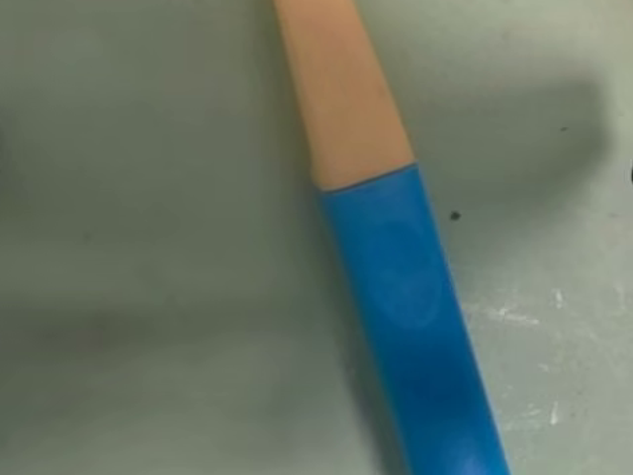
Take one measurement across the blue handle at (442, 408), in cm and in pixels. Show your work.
Physical span ≈ 1.3 cm
Opposite edges: (397, 423), (485, 395)
Apparent span = √((485 - 397)² + (423 - 395)²) = 92 px
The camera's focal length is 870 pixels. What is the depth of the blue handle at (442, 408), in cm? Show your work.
Depth = focal length × physical span / apparent span = 870 × 1.3 / 92 = 12.3 cm
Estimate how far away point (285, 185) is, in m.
0.132
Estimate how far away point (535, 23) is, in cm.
13.1
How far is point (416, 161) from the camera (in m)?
0.124
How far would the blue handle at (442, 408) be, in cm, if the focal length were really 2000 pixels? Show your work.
Depth = focal length × physical span / apparent span = 2000 × 1.3 / 92 = 28.3 cm
